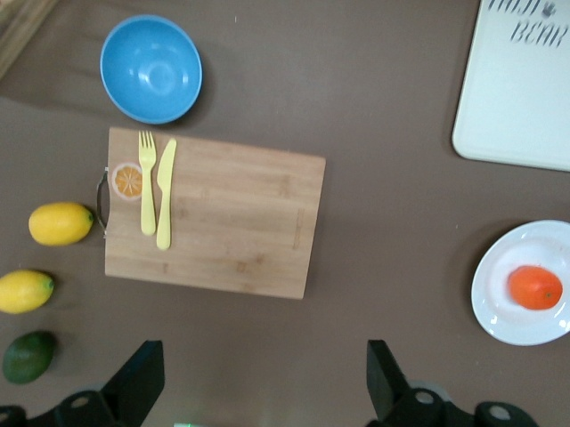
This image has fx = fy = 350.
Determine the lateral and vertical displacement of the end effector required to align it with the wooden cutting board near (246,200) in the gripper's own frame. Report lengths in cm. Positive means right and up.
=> -5.6, +5.5
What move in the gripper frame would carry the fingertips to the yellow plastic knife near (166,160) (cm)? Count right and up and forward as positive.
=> -17.4, +11.6, +36.9
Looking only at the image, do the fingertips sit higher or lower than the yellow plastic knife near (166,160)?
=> lower
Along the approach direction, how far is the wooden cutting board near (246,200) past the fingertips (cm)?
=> 38.3
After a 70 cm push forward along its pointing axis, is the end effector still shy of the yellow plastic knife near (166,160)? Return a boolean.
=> false
